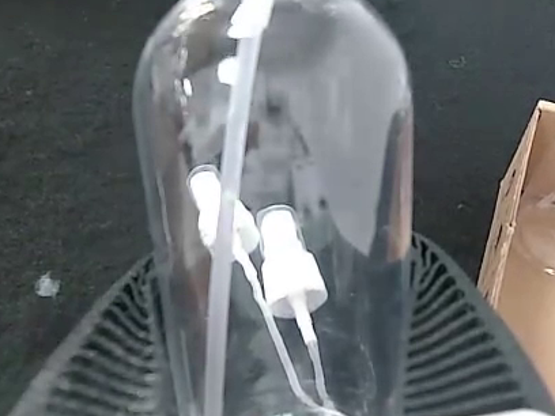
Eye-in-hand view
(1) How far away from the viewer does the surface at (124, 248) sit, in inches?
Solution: It's about 9.7 inches away.
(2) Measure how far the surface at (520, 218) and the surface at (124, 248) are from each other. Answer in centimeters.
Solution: About 16.4 centimeters, straight-line.
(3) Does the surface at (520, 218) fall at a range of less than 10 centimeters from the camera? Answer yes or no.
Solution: no
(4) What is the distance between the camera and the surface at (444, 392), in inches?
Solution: Depth: 4.5 inches.
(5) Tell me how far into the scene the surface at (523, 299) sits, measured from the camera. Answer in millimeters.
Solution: That's 238 millimeters.
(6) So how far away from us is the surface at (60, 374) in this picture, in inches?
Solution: It's roughly 4.6 inches from the lens.
